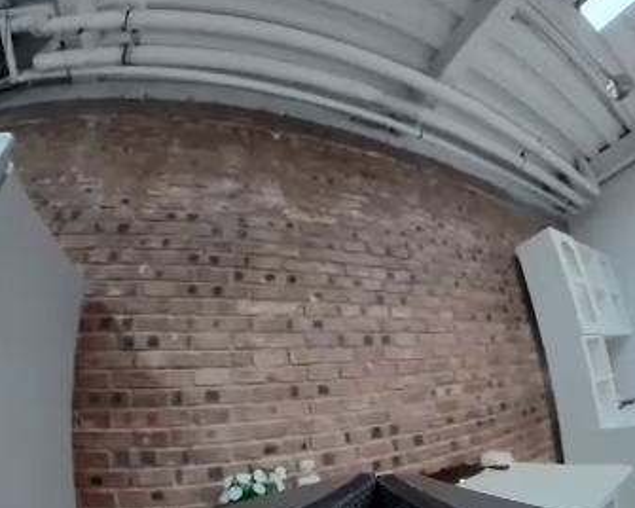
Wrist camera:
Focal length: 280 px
Q: Between the brick wall @ x=289, y=326 and pixel x=292, y=222, what's closest to the camera?
A: The brick wall @ x=289, y=326 is in front.
Q: How far away from the viewer does pixel x=499, y=442 sit? Report lengths in millimetres.
A: Roughly 947 mm from the viewpoint.
Q: Verify: pixel x=374, y=359 has smaller depth from the camera than pixel x=484, y=203. Write 1 for yes and 0 for no.
A: 1
Q: By how much does the camera's distance to pixel x=425, y=110 exceed its distance to pixel x=292, y=309? Report lengths in millimetres.
A: 498 mm more distance.
